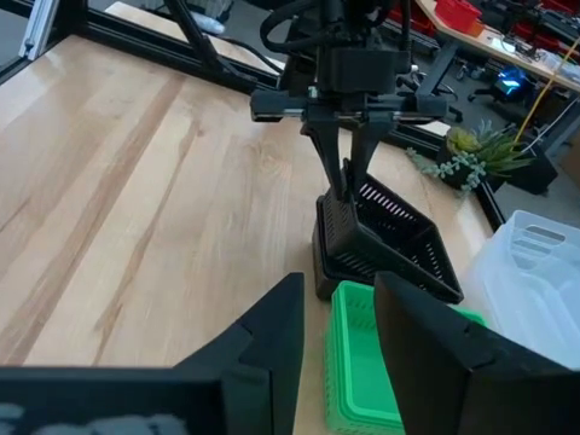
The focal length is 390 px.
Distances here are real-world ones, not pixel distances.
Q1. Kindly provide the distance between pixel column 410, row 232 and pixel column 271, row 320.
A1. 42.3cm

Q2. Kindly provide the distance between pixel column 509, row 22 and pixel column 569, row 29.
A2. 69.3cm

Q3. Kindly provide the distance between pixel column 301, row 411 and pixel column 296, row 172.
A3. 32.2cm

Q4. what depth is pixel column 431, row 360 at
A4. 6.9cm

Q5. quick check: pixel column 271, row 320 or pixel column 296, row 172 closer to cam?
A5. pixel column 271, row 320

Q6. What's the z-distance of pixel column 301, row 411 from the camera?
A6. 31.9cm

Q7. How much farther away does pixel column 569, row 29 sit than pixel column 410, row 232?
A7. 263.4cm

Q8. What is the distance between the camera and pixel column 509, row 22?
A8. 285.8cm

